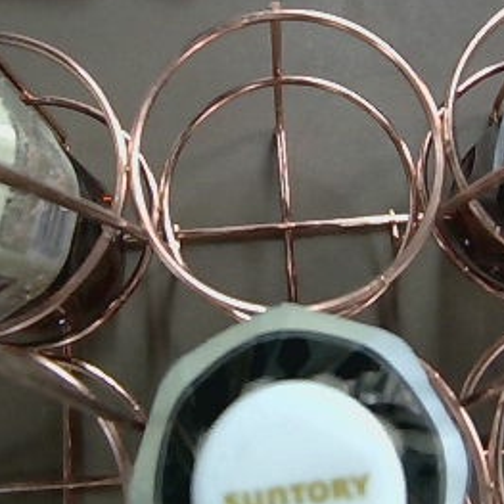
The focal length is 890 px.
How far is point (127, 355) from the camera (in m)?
0.339
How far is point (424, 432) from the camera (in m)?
0.158
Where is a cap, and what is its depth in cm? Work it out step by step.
Pixel: (299, 499)
Opposite edges: (192, 491), (405, 491)
Apparent span = 405 - 192 = 213 px
Real span: about 3.0 cm
Distance = focal length * real span / apparent span = 890 * 3.0 / 213 = 12.5 cm
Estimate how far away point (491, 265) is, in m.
0.311
